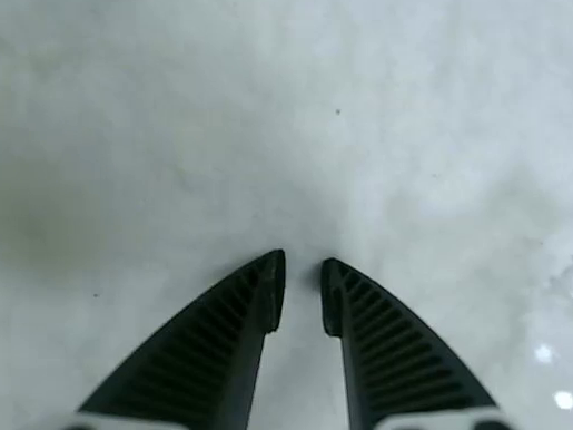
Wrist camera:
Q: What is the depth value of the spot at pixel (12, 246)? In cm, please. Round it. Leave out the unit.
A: 13
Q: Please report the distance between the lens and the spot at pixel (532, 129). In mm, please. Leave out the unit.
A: 118
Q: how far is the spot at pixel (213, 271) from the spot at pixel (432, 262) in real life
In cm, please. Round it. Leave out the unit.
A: 6
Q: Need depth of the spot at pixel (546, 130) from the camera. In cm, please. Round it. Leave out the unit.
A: 12
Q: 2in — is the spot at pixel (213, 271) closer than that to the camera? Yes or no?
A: No.
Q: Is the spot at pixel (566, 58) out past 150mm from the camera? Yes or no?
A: No.
